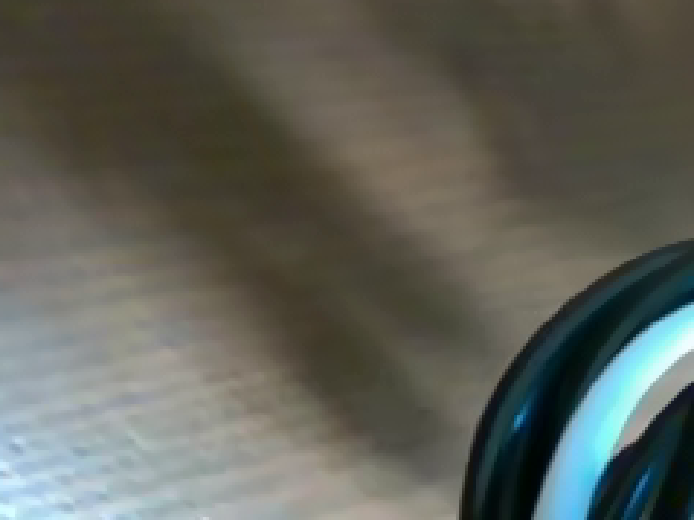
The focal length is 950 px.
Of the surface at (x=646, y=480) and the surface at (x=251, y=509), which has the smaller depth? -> the surface at (x=646, y=480)
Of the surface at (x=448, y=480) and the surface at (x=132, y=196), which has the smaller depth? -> the surface at (x=132, y=196)
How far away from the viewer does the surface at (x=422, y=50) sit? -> 7.4 in
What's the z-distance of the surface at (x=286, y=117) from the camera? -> 7.0 in
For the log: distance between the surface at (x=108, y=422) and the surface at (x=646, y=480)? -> 4.2 in
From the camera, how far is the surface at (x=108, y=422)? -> 6.6 in
